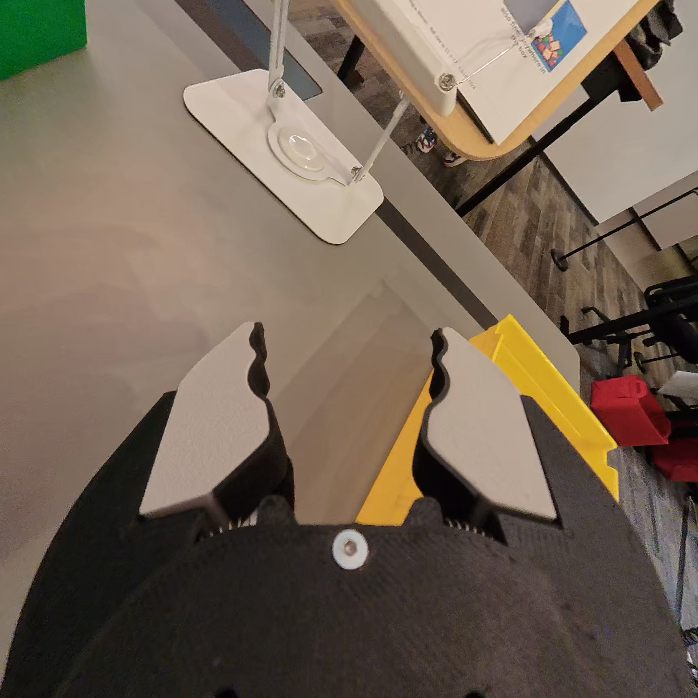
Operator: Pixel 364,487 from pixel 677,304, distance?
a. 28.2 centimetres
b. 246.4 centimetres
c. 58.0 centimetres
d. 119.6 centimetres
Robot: b. 246.4 centimetres
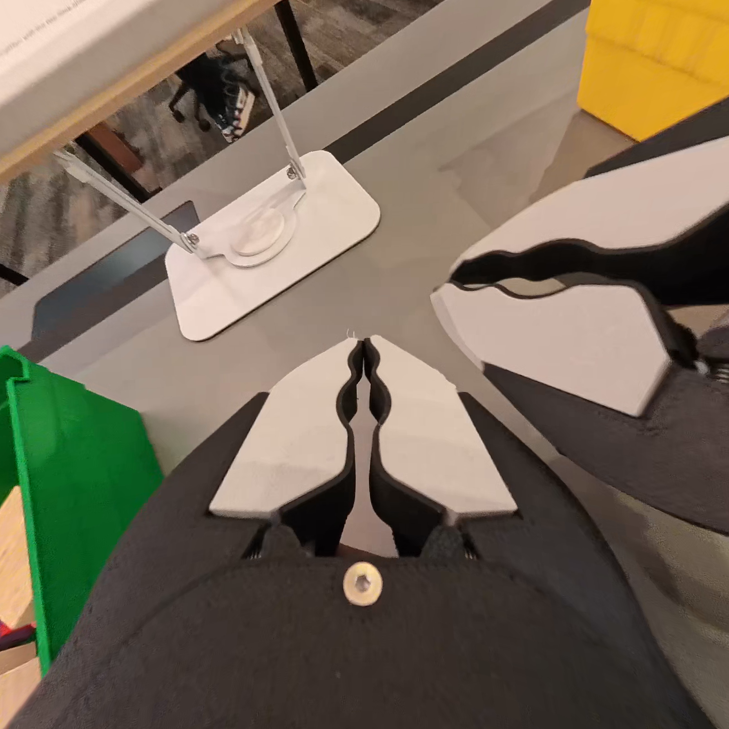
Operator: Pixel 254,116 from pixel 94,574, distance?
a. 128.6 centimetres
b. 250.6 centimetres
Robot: b. 250.6 centimetres
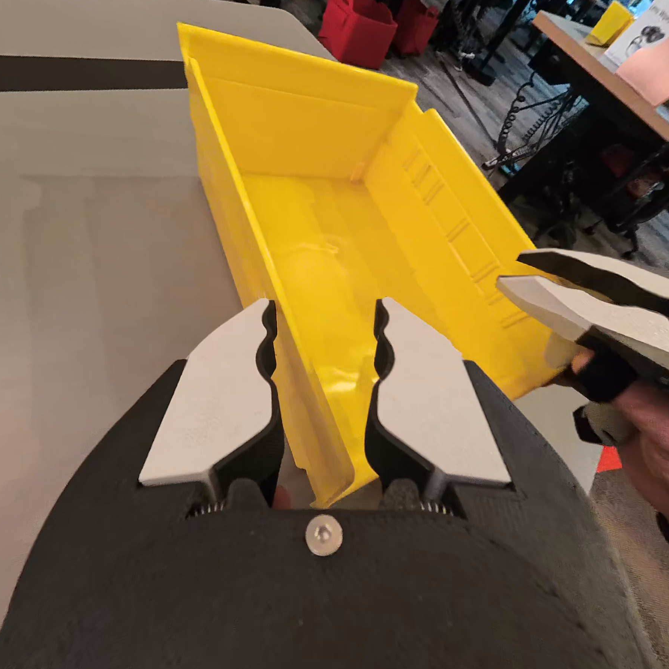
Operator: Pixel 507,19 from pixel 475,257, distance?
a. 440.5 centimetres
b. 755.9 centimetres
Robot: a. 440.5 centimetres
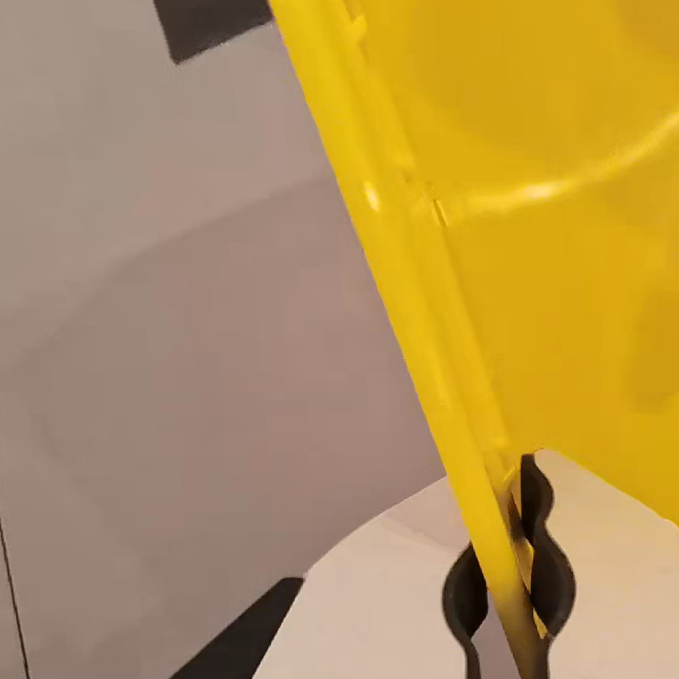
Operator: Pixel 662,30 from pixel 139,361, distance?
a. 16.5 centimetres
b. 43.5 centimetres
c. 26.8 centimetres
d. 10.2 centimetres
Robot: c. 26.8 centimetres
